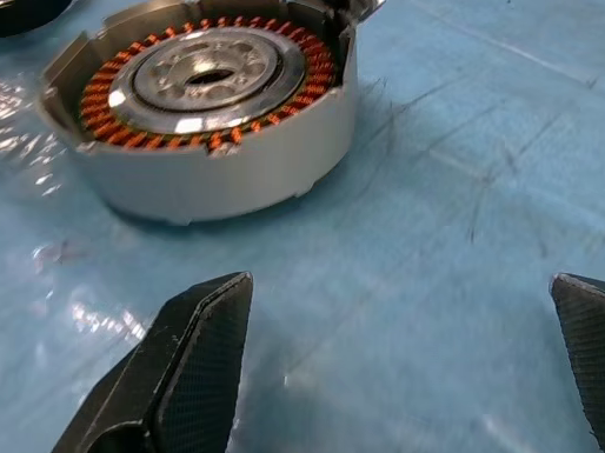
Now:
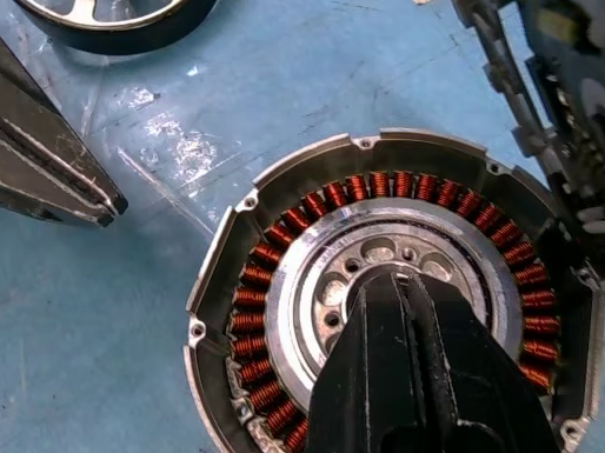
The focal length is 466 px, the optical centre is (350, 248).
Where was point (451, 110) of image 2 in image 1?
hidden
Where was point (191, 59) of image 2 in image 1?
[48, 35]
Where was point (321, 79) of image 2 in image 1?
hidden
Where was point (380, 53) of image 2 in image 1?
hidden
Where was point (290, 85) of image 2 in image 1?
hidden
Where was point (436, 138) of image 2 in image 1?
out of view
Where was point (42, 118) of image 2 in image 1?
out of view
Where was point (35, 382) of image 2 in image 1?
out of view
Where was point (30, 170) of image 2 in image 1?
out of view
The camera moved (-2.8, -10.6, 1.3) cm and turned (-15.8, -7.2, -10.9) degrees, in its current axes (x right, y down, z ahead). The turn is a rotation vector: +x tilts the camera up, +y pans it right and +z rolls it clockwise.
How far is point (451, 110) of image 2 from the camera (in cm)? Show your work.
In image 1: hidden, so can't triangulate
Depth: about 16.2 cm
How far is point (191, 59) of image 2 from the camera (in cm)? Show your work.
In image 1: (48, 35)
Lens distortion: too large to triangulate
Depth: about 17.8 cm
